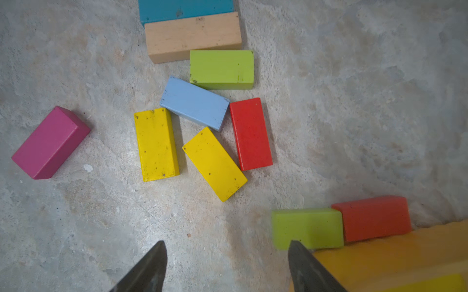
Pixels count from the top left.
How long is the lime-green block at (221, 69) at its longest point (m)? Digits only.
0.061

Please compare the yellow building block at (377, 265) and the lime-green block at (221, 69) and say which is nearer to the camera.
yellow building block

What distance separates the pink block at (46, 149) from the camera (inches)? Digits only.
5.9

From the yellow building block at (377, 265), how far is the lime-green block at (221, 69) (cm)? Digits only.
18.7

